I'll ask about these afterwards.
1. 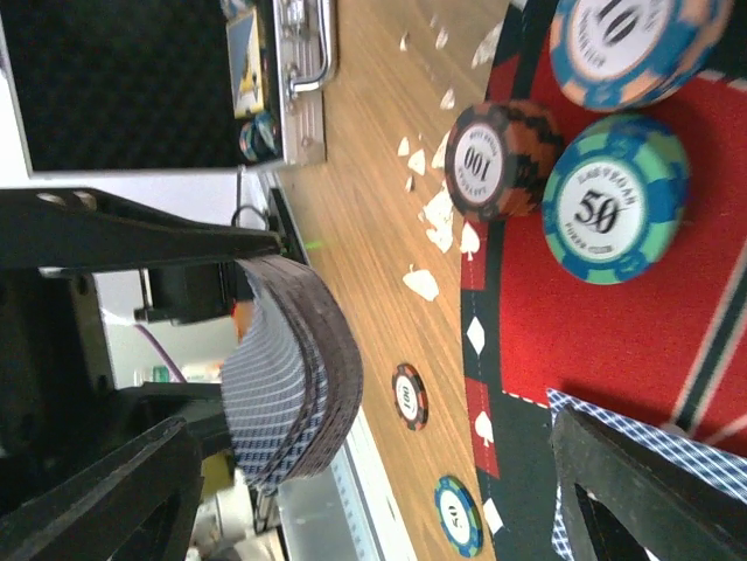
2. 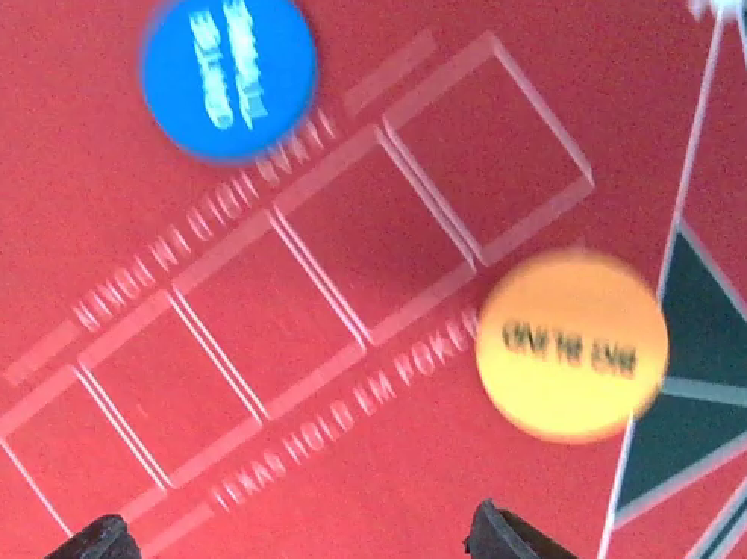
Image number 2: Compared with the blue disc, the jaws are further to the right in the image.
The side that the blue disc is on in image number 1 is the right.
